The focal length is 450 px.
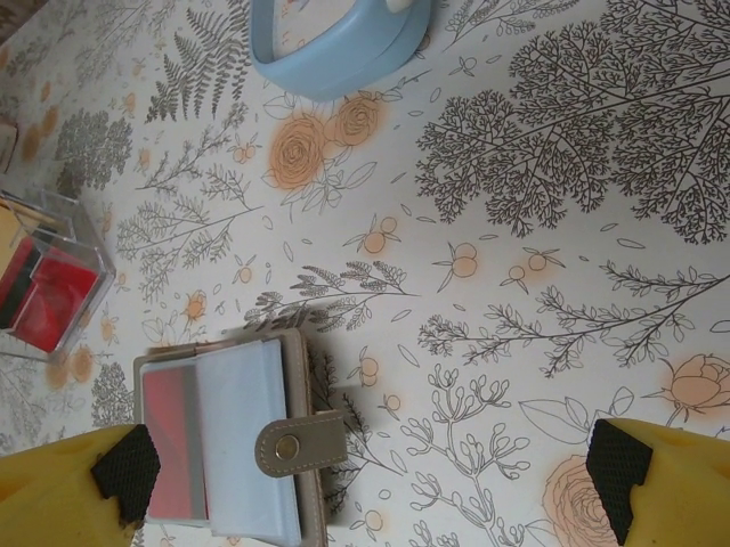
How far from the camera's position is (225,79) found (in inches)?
11.60

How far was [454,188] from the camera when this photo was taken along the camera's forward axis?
0.200 meters

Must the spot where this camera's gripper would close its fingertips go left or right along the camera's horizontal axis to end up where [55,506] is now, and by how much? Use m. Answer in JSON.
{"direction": "left", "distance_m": 0.048}

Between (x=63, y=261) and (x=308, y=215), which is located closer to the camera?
(x=308, y=215)

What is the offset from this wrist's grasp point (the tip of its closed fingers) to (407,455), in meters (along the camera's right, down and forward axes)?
(0.016, 0.046, 0.105)

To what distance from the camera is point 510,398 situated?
0.582 feet

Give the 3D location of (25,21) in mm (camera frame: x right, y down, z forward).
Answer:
(-389, -286, 501)

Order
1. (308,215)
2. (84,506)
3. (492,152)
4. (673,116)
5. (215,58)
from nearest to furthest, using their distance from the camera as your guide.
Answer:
(84,506), (673,116), (492,152), (308,215), (215,58)

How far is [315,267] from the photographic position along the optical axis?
23.7 centimetres

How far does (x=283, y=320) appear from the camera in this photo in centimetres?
24.5

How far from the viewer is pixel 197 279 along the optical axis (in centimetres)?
28.7

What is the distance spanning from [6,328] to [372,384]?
0.999 feet

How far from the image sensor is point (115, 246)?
344 millimetres

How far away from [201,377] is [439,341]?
137mm

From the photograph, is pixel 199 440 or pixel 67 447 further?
pixel 199 440

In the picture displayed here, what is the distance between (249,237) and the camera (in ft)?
0.872

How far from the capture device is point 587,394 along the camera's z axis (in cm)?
16.3

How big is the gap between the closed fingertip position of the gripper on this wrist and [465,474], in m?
0.109

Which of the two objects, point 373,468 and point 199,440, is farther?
point 199,440

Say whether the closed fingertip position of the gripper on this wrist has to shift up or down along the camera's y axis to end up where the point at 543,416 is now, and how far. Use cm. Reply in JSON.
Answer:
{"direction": "down", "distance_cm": 2.0}

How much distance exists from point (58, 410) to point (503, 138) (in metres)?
0.396

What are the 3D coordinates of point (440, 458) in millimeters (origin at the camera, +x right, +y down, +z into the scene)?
(31, 79, 190)

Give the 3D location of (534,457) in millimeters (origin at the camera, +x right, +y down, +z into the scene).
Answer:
(64, 71, 170)

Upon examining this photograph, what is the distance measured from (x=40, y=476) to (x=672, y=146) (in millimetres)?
199

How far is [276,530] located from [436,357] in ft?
0.360

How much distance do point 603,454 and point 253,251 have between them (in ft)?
0.702

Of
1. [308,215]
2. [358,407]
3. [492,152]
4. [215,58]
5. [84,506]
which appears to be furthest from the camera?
[215,58]
